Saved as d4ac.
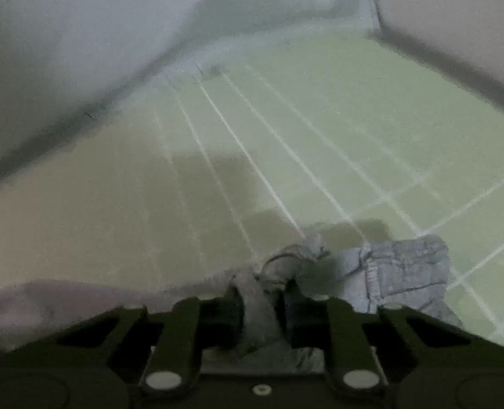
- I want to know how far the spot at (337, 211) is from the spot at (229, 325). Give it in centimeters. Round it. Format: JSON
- {"value_cm": 19}
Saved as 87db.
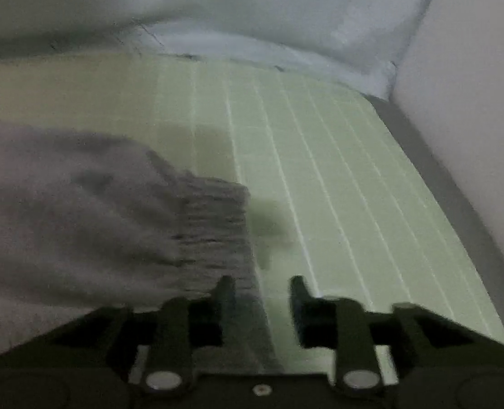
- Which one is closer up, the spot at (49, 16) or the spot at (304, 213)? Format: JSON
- {"value": "spot at (304, 213)"}
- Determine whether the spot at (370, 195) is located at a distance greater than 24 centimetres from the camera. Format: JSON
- {"value": true}
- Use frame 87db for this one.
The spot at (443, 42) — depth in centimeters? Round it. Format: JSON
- {"value_cm": 39}
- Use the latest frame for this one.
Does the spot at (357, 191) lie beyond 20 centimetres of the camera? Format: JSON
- {"value": true}
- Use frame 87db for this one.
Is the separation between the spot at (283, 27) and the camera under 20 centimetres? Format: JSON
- {"value": false}
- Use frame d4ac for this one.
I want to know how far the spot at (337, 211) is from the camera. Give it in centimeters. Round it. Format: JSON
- {"value_cm": 26}
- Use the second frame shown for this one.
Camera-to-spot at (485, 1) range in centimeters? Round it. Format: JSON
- {"value_cm": 30}
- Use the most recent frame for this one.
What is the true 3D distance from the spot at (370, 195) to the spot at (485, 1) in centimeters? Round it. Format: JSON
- {"value_cm": 32}
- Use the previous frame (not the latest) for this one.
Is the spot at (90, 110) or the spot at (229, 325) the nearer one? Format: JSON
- {"value": "spot at (229, 325)"}
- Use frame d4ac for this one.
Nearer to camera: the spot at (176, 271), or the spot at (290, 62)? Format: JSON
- {"value": "spot at (176, 271)"}
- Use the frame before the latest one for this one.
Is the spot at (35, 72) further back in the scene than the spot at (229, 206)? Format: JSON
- {"value": true}
